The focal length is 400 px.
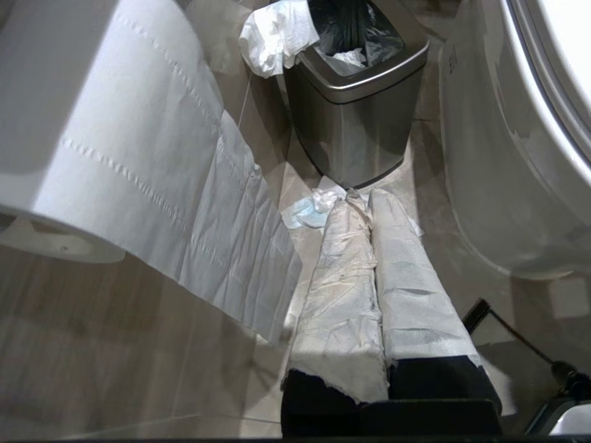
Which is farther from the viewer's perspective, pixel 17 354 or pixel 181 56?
pixel 17 354

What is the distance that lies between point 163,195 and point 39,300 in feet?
0.495

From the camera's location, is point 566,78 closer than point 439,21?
Yes

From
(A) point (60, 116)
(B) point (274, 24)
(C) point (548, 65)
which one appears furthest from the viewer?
(B) point (274, 24)

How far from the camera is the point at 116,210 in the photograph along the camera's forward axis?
151 mm

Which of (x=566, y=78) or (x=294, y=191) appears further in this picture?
(x=294, y=191)

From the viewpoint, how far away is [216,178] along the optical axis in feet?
0.740

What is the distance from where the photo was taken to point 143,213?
0.546 ft

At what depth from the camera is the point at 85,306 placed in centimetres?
30.8

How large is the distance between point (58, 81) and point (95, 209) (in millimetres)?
45

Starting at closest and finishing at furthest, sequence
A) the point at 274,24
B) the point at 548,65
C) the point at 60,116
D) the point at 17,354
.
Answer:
the point at 60,116, the point at 17,354, the point at 548,65, the point at 274,24

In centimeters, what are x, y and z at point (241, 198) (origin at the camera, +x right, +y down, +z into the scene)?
(-3.5, -1.4, 26.3)

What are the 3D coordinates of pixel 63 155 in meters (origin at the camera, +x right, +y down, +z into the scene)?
(-0.075, -0.021, 0.136)

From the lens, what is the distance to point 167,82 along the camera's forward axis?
170 mm

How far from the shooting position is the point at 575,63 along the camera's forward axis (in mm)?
320

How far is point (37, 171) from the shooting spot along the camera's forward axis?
5.19 inches

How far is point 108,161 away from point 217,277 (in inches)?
4.83

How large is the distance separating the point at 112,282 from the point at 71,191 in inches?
8.65

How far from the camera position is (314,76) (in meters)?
0.575

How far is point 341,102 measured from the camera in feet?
1.897

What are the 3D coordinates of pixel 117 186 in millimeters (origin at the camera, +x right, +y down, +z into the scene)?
(-65, -13, 152)

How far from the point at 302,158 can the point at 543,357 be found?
0.573 meters

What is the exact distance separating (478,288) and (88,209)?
2.294ft
